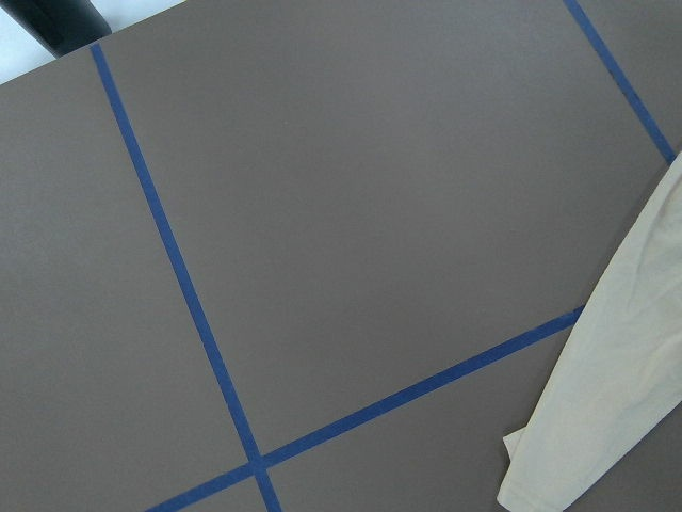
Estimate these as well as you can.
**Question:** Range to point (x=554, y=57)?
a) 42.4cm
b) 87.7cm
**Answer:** a)

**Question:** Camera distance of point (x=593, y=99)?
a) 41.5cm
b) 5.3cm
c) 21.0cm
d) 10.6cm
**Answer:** a)

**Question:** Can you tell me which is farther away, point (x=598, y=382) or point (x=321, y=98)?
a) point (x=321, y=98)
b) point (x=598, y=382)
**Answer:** a)

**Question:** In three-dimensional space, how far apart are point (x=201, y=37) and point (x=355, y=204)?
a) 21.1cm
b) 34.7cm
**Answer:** a)

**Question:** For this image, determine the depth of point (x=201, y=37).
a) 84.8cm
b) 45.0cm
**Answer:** b)

